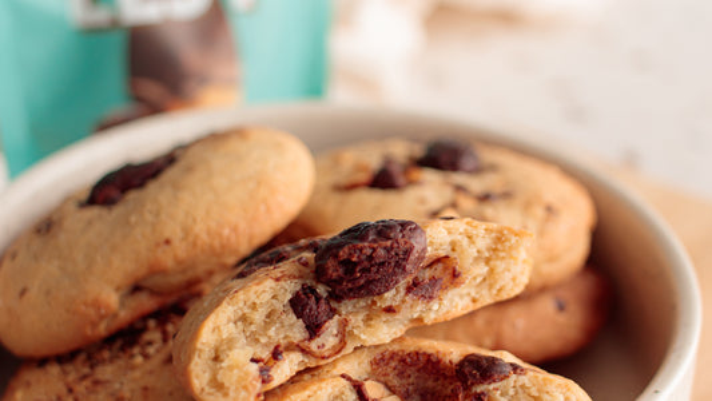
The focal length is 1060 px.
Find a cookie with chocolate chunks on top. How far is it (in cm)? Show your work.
Pixel: (453, 194)
Edge pixels: (317, 173), (595, 215)
Span in pixels = √((595 − 317)² + (215 − 173)²) = 281 px
Physical span ≈ 7.0 cm
Depth = focal length × physical span ÷ span in pixels = 1060 × 7.0 ÷ 281 = 26.4 cm
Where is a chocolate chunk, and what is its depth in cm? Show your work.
Pixel: (370, 258)
Edge pixels: (317, 277), (426, 239)
Span in pixels = √((426 − 317)² + (277 − 239)²) = 115 px
Physical span ≈ 2.2 cm
Depth = focal length × physical span ÷ span in pixels = 1060 × 2.2 ÷ 115 = 20.3 cm
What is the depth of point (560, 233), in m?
0.25
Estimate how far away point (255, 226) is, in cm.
23.4
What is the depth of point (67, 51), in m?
0.35
